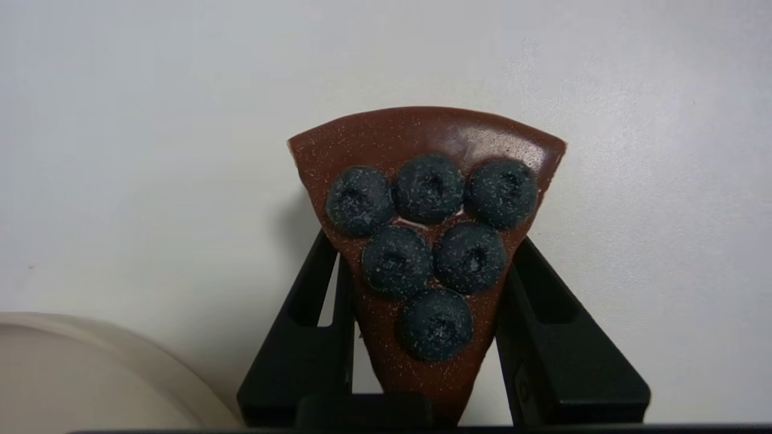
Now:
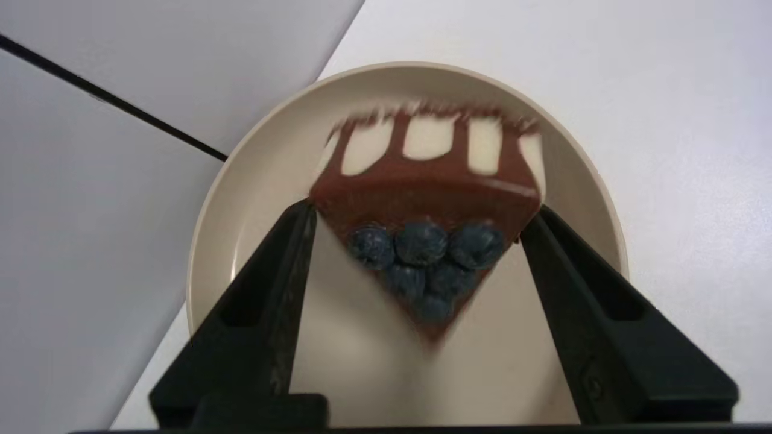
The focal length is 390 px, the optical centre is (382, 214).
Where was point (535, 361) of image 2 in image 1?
out of view
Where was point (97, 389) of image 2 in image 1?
out of view
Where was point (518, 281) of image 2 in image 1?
out of view
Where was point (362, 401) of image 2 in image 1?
out of view
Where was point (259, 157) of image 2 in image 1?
out of view
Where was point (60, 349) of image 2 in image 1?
out of view
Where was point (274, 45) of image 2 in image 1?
out of view
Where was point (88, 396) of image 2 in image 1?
out of view
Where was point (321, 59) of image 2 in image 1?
out of view
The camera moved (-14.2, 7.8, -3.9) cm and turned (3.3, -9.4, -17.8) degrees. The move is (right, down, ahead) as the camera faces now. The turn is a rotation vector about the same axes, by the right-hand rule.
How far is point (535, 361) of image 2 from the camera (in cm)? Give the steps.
Match in image 1: out of view, so can't triangulate
Depth ≈ 18.1 cm
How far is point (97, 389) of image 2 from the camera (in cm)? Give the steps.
Match in image 1: out of view, so can't triangulate
Depth ≈ 22.4 cm
